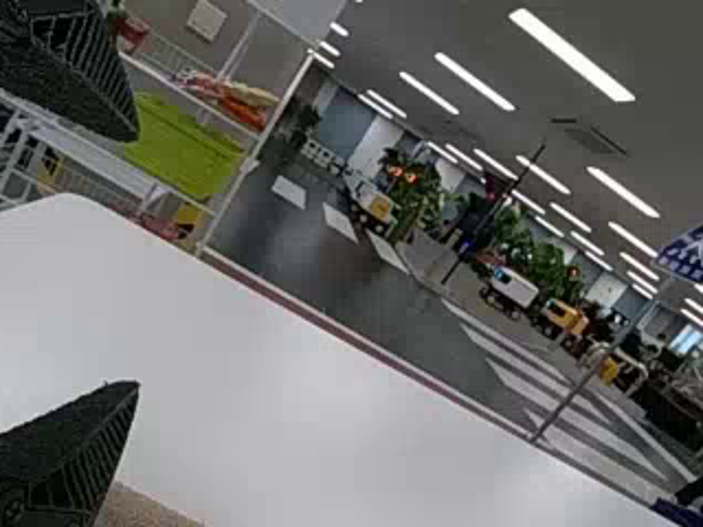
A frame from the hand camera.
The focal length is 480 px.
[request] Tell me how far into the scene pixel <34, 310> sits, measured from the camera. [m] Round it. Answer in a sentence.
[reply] That's 0.4 m.
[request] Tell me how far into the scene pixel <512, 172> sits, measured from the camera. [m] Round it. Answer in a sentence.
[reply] That's 6.8 m.
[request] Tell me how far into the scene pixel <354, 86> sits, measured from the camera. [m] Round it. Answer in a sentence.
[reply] That's 6.7 m.
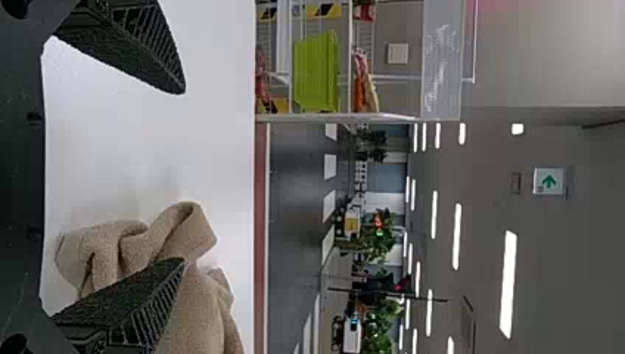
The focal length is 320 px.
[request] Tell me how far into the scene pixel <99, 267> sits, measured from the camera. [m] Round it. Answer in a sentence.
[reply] That's 0.3 m.
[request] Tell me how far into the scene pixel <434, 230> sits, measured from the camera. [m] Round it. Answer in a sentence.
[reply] That's 8.3 m.
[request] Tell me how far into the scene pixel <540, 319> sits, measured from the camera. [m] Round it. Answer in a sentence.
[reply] That's 3.1 m.
